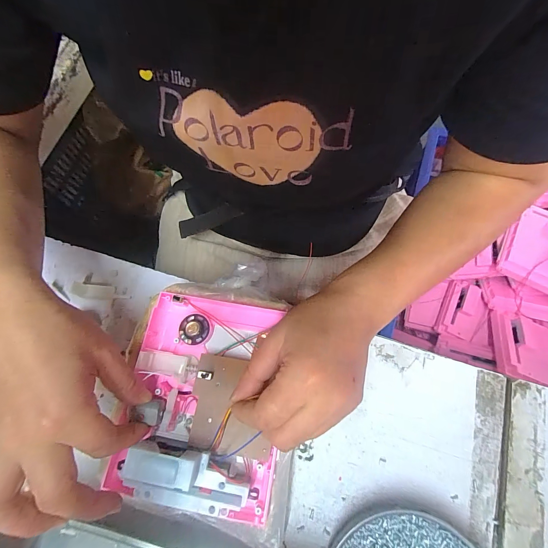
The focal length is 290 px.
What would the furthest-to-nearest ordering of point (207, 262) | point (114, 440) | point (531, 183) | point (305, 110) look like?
point (207, 262) → point (531, 183) → point (114, 440) → point (305, 110)

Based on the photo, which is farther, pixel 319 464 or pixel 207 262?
pixel 207 262

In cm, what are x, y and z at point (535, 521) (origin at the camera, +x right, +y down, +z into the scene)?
(21.5, 20.3, 24.2)

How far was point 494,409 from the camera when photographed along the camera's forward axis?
27.7cm

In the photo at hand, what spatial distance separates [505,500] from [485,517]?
0.022 meters

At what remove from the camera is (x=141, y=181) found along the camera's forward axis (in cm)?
95.4

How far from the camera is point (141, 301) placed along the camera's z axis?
323 millimetres

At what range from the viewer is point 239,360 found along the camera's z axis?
264 mm

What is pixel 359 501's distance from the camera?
25.8 centimetres

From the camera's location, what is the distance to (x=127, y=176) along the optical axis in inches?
36.44

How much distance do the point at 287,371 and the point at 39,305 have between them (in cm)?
16.6

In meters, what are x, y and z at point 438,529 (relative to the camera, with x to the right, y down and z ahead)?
(0.130, 0.201, 0.232)

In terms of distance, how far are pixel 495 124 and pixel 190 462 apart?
1.064 ft

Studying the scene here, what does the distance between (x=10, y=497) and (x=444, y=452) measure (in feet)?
1.068

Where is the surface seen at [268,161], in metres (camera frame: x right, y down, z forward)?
(-0.004, -0.084, 0.219)

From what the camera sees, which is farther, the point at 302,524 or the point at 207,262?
the point at 207,262

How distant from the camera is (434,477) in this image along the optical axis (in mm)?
262

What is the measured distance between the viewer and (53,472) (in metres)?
0.176

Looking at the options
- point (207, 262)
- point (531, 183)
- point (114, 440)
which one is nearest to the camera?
point (114, 440)

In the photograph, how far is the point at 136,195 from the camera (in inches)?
37.34

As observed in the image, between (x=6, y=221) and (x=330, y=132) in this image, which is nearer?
(x=330, y=132)

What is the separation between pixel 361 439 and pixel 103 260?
1.080 feet

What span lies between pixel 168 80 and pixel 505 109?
223mm
